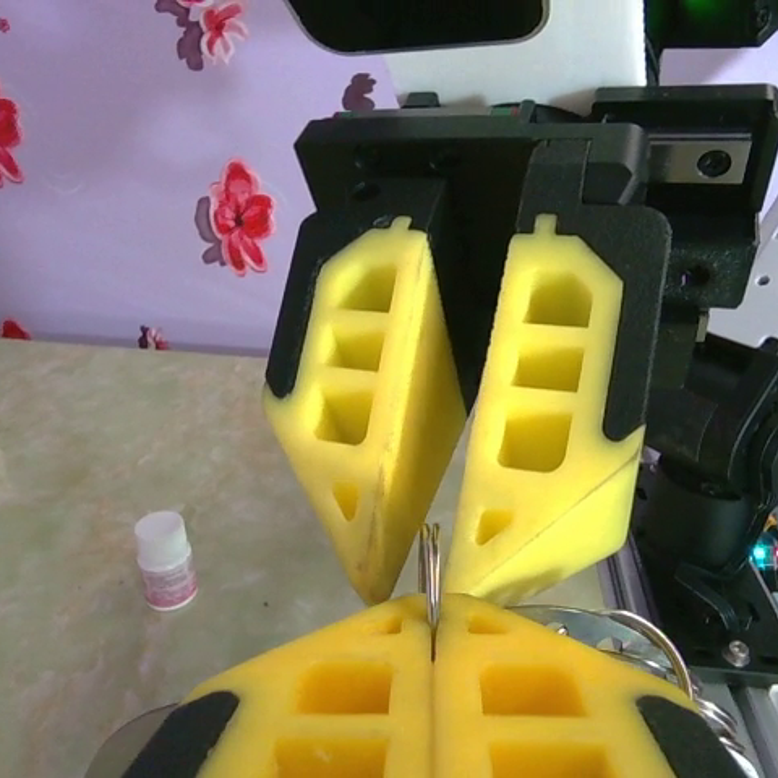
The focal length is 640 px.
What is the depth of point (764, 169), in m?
0.12
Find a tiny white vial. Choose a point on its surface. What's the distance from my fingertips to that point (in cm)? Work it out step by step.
Where the fingertips would meet: at (433, 587), depth ≈ 9.5 cm
Tiny white vial: at (164, 551), depth ≈ 34.4 cm
Ahead = object depth - fingertip depth = 34.4 - 9.5 = 24.9 cm
Right of the fingertips ≈ -14.3 cm
Down from the fingertips ≈ 5.9 cm
Distance = sqrt(ahead^2 + right^2 + down^2) = sqrt(24.9^2 + (-14.3)^2 + 5.9^2) = 29.3 cm
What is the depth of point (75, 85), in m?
0.64
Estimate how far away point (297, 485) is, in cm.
47.7
